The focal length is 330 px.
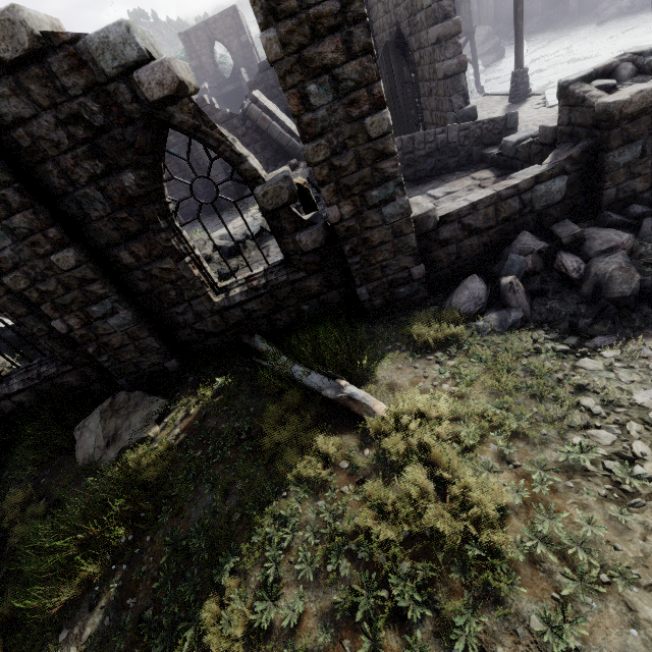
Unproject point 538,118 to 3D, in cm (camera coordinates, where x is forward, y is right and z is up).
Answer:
(1305, 851, 830)

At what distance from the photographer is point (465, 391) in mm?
4590

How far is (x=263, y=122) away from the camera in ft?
54.0

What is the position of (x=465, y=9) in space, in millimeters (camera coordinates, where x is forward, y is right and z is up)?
(26125, 11144, 25349)

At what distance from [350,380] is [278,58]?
179 inches

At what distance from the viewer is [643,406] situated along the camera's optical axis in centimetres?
382

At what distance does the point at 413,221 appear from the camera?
5973 millimetres

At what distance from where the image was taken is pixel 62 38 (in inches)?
162

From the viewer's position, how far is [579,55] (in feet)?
91.5

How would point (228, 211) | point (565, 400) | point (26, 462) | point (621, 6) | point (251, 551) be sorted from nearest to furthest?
1. point (251, 551)
2. point (565, 400)
3. point (26, 462)
4. point (228, 211)
5. point (621, 6)

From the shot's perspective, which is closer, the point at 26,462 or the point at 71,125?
the point at 71,125

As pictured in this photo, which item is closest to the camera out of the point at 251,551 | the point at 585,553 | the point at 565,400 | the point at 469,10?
the point at 585,553

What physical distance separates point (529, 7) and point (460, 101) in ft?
160

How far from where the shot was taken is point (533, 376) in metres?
4.54

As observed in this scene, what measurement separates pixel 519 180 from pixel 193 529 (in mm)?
7500

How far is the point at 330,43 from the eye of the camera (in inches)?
166

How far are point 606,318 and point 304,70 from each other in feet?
18.3

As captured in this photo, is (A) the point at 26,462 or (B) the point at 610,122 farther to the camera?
(A) the point at 26,462

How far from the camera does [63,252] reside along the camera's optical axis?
5.20 metres

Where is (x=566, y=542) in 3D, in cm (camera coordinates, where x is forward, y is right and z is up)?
(292, 216, -194)

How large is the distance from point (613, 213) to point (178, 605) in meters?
8.73

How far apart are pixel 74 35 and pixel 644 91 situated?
26.4ft

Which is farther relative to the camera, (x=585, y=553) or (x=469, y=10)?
(x=469, y=10)
